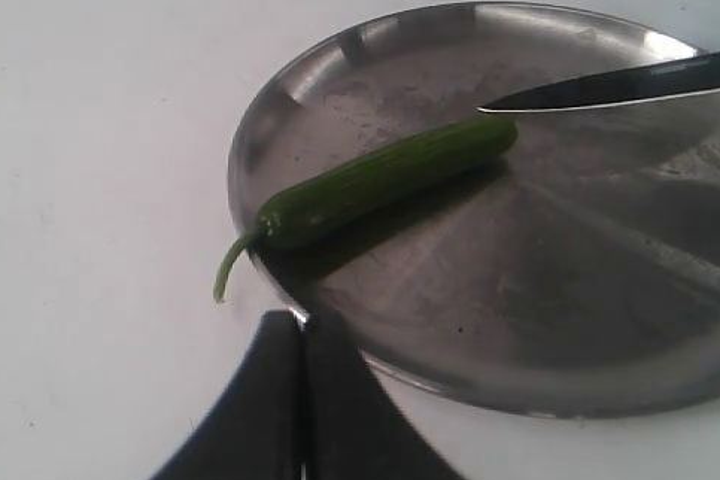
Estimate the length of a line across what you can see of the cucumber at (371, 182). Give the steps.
Actual size ≈ 14.3 cm
Opposite edges: (222, 261), (500, 116)
Size in pixels = sqrt((500 - 222)^2 + (261 - 116)^2) = 314 px
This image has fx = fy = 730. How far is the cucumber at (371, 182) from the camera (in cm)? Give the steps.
Distance = focal length * actual size / size in pixels = 730 * 14.3 / 314 = 33.2 cm
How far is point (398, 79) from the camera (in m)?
0.382
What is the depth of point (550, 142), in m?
0.341
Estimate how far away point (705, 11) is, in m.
0.418
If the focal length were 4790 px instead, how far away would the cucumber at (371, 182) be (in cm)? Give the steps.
Distance = focal length * actual size / size in pixels = 4790 * 14.3 / 314 = 218.1 cm
